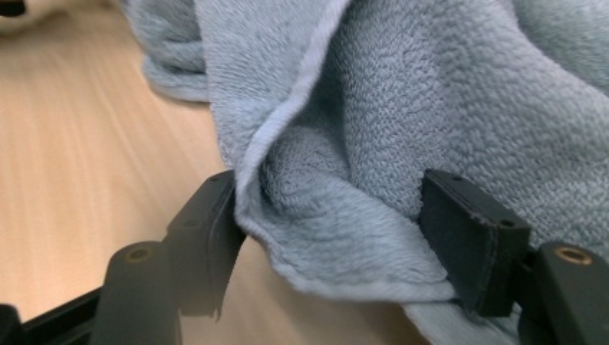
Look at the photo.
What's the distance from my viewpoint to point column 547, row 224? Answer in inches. about 3.3in
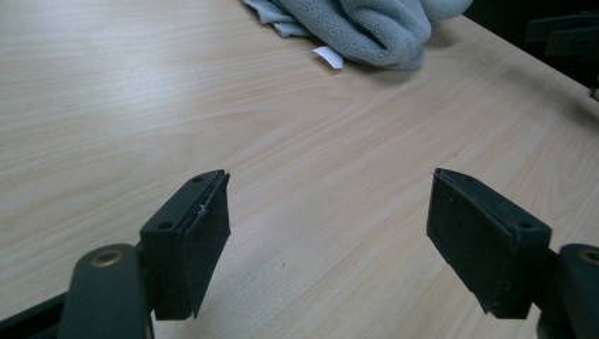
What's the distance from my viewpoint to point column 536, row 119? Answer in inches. about 13.7in
